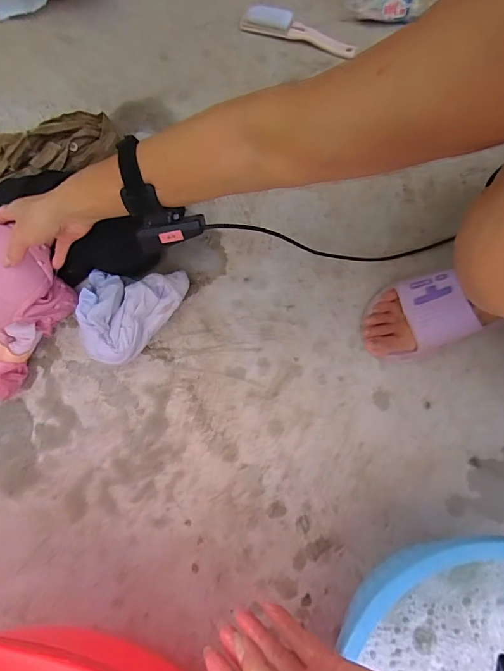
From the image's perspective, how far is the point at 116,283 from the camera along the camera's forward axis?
539 mm

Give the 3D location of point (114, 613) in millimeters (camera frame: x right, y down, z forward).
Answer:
(-174, 347, 556)

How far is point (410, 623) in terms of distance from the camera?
0.501 metres

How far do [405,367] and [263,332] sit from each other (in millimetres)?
209

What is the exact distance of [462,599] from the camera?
510mm

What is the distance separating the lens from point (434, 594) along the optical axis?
51.2cm

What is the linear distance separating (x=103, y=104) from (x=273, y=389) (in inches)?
22.38

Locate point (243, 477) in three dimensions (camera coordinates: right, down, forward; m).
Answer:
(-0.012, 0.190, 0.582)

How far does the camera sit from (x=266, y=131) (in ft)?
0.935

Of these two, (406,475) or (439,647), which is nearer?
(439,647)

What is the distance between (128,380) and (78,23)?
0.638 meters

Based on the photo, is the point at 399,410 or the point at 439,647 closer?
the point at 439,647

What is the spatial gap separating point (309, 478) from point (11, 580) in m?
0.406

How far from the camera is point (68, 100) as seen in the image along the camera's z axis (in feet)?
2.163

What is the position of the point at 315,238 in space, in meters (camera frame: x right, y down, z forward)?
(0.101, -0.157, 0.636)

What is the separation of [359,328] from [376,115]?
414 mm

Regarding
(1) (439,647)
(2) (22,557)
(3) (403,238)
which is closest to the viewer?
(1) (439,647)

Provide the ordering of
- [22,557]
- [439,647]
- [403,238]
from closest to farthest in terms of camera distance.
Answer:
[439,647] → [22,557] → [403,238]

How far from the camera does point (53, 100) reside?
0.658m

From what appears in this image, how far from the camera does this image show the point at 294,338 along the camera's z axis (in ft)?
1.990

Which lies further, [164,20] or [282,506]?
[164,20]

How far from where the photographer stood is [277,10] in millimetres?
655

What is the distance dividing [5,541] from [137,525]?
17.3 centimetres
